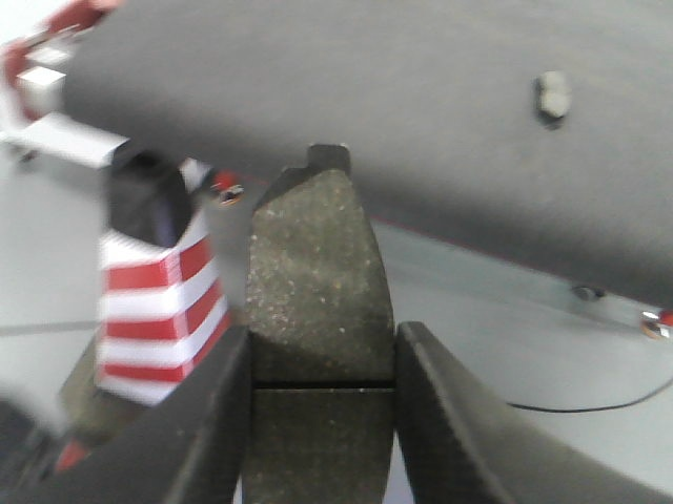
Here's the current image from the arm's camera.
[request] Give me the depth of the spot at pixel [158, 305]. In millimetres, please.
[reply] In camera coordinates, the spot at pixel [158, 305] has a depth of 816 mm.
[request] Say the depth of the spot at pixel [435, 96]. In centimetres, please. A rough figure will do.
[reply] The spot at pixel [435, 96] appears at a camera distance of 62 cm.
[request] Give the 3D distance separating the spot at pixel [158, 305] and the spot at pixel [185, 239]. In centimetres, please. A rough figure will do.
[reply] The distance of the spot at pixel [158, 305] from the spot at pixel [185, 239] is about 12 cm.
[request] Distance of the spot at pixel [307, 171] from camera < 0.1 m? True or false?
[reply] False
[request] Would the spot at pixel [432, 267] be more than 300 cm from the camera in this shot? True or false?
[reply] False
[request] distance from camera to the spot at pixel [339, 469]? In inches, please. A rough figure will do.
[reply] The range from the camera to the spot at pixel [339, 469] is 5 in.
